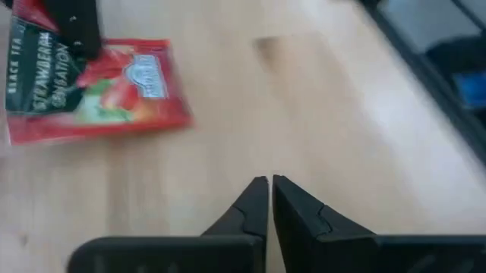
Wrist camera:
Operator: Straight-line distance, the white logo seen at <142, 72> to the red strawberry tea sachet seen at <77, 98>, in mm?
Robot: 36mm
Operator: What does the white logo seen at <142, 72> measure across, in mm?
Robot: 17mm
